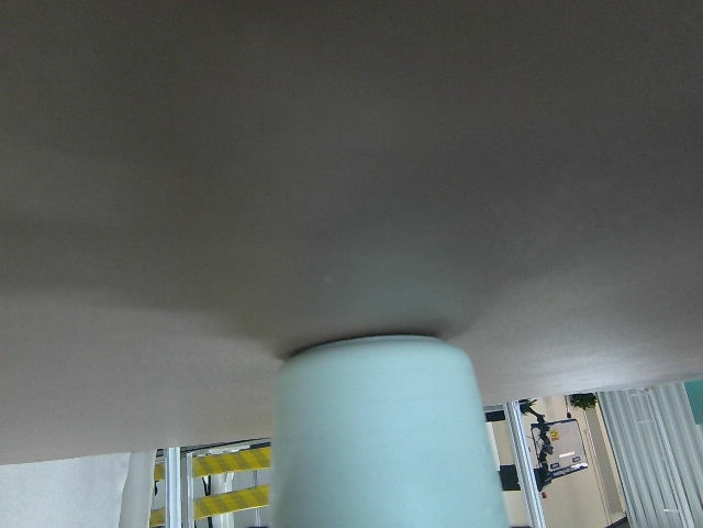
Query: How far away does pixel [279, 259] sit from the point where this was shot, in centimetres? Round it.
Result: About 7 cm.
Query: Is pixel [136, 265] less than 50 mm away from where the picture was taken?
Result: Nope.
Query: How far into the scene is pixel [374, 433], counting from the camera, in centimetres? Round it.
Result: About 10 cm.
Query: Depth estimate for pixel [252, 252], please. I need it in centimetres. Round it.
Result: About 7 cm.
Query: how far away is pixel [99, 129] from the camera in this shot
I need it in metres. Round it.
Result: About 0.04 m.
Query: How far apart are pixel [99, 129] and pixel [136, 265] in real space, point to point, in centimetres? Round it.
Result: About 3 cm.
